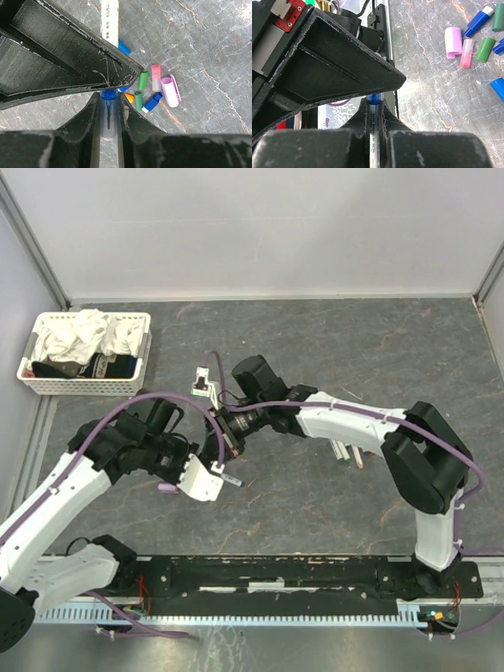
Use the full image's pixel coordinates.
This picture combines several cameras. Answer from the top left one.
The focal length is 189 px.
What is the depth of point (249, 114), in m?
0.25
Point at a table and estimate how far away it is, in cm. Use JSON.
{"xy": [229, 32], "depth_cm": 21.8}
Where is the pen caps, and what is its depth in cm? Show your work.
Pixel: (156, 81)
Edges: (156, 64), (156, 91)
Size in the image = 91 - 64 = 27 px
Actual size ~ 4.1 cm
Distance = focal length * actual size / size in the image = 189 * 4.1 / 27 = 28.7 cm
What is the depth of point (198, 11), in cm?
22.3
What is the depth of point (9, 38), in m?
0.09
